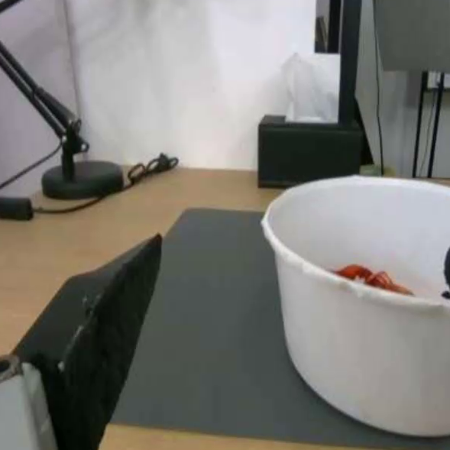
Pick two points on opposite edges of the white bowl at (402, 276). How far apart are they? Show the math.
Actual span ≈ 21.7 cm
Edge pixels: (337, 408), (447, 188)
Span in the image = sqrt((447 - 337)^2 + (408 - 188)^2) = 246 px
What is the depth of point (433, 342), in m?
0.220
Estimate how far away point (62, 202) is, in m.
0.662
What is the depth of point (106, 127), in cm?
85.9
